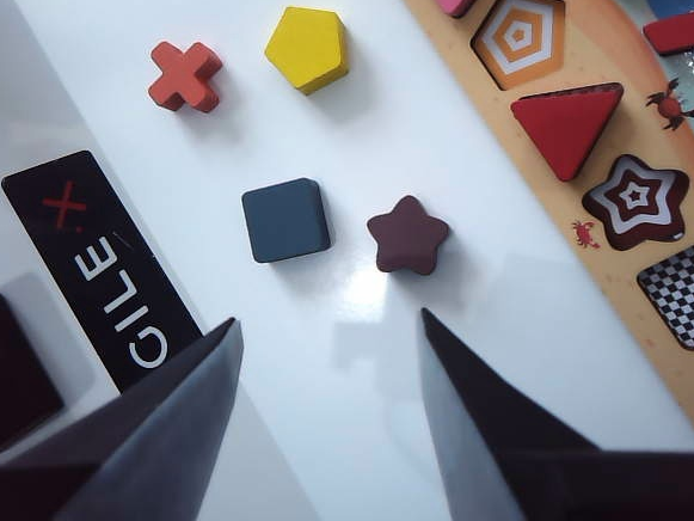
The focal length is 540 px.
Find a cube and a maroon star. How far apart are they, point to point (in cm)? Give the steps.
Cube: at (286, 220), depth ≈ 24.2 cm
Maroon star: at (409, 236), depth ≈ 23.0 cm
Difference in the image plane ≈ 5.4 cm
Depth difference = 24.2 − 23.0 = 1.2 cm
Distance = √(difference in the image plane² + depth difference²) = √(5.4² + 1.2²) = 5.5 cm
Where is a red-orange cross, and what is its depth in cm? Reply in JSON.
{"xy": [188, 77], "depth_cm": 25.3}
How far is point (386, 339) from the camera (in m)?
0.237
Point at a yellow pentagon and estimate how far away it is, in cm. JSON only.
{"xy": [308, 49], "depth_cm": 24.1}
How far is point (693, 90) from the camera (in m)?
0.192
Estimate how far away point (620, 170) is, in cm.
20.9
